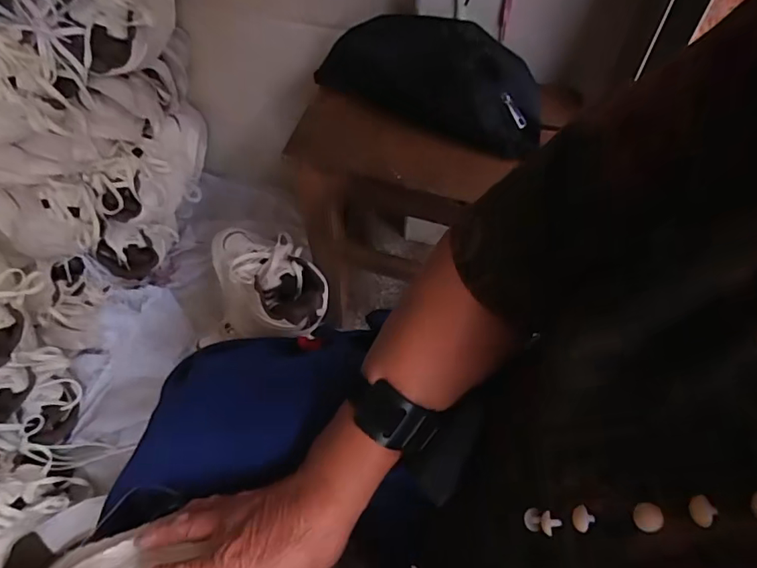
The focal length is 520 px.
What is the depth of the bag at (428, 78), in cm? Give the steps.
Edge pixels: (330, 48), (541, 125)
Physical size ≈ 26.8 cm
Size in the image = sqrt((541 - 330)^2 + (125 - 48)^2) = 225 px
Depth = focal length * physical size / size in the image = 520 * 26.8 / 225 = 61.9 cm
